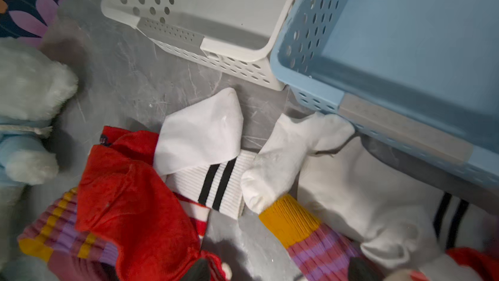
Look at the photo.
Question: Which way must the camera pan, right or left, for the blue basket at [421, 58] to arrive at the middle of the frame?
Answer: right

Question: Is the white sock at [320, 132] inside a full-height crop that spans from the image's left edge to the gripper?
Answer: no

